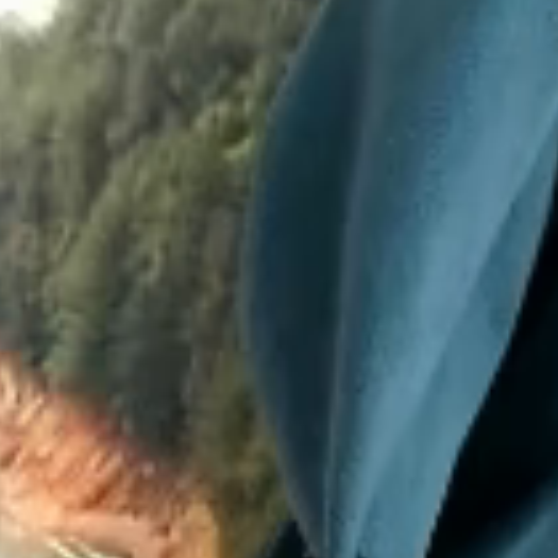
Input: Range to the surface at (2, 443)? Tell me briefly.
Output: The surface at (2, 443) lies at roughly 23.1cm from the camera.
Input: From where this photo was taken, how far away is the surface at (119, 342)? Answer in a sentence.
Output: Seen from the camera, the surface at (119, 342) lies at a depth of 24.0cm.
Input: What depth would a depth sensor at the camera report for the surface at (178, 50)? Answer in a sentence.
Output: The distance between the camera and the surface at (178, 50) comes out to 23.7cm.
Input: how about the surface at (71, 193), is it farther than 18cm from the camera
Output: yep
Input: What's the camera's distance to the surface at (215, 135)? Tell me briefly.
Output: Measured from the camera, the surface at (215, 135) is 24.4cm away.
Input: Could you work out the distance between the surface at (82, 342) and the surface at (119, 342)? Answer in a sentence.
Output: The direct distance between the surface at (82, 342) and the surface at (119, 342) works out to 0.8cm.
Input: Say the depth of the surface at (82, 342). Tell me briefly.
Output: The surface at (82, 342) is at a depth of 23.6cm.
